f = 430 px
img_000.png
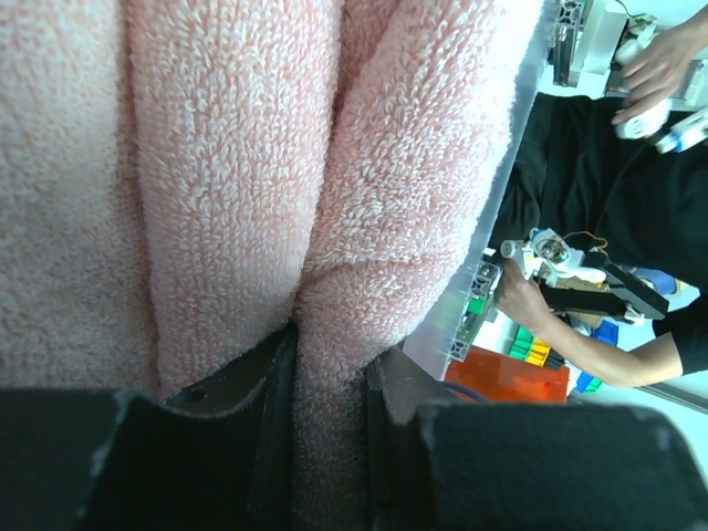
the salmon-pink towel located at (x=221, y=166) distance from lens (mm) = 77
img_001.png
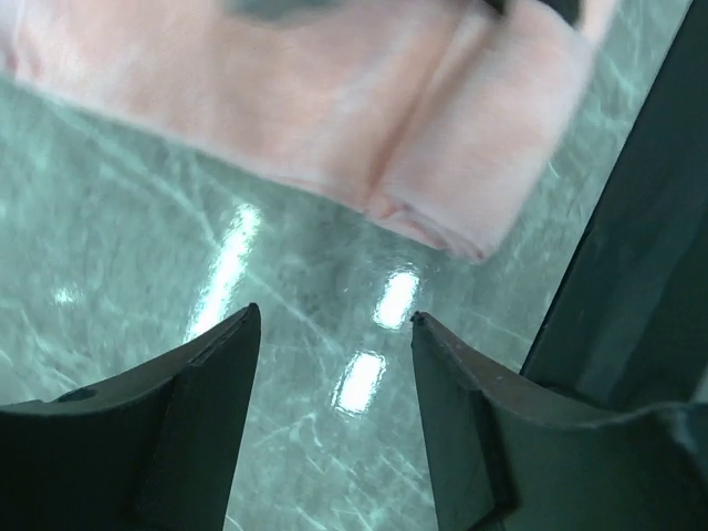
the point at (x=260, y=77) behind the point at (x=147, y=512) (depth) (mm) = 176
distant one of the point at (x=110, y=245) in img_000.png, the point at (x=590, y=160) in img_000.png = point at (x=590, y=160) in img_000.png
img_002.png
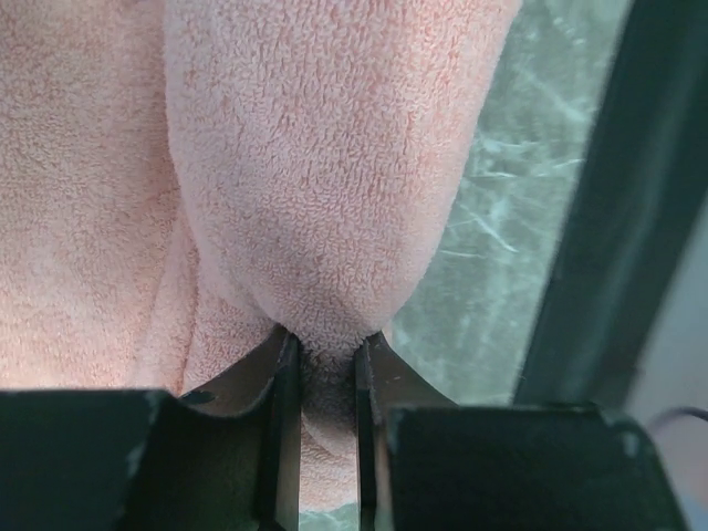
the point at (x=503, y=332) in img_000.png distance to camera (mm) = 2183
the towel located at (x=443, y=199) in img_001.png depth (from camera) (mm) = 208
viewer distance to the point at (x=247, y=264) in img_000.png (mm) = 91
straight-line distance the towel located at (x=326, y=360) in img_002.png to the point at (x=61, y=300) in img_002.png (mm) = 96
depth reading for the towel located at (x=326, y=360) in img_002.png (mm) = 119
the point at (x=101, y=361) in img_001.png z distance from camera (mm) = 269
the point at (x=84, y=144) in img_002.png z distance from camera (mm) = 132
